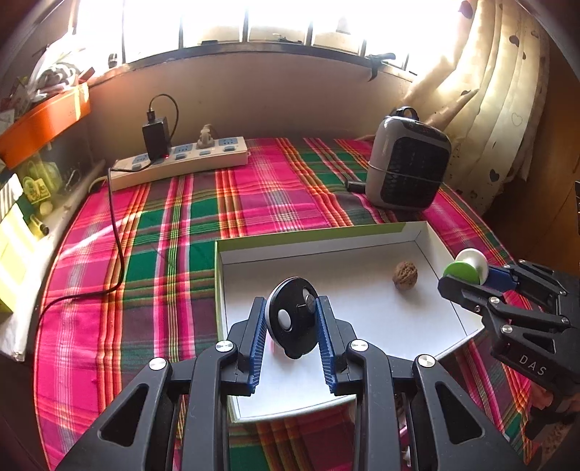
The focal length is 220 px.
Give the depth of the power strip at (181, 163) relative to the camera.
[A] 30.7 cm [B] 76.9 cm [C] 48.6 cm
[A]
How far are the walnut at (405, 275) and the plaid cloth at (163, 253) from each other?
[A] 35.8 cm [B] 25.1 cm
[B]
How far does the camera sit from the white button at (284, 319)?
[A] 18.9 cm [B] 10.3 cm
[B]
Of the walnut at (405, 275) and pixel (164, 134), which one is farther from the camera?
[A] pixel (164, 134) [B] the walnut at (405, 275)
[A]
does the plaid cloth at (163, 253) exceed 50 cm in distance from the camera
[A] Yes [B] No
[B]
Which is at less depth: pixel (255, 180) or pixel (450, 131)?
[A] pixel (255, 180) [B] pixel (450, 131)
[A]
